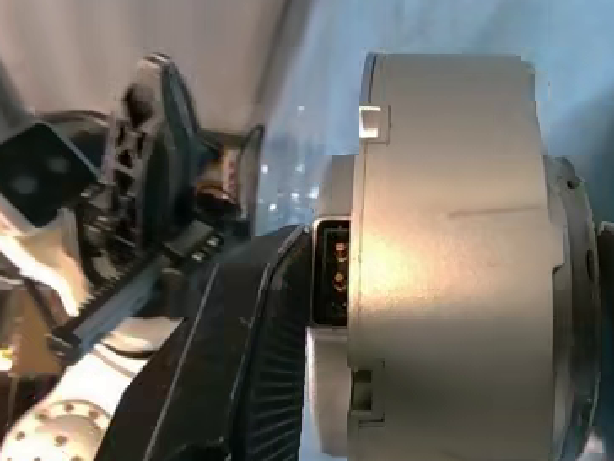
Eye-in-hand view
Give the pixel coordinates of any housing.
454,370
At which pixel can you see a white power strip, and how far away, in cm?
not in frame
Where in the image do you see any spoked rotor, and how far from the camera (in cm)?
not in the image
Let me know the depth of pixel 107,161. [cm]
24.3 cm
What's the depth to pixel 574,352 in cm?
9.1 cm
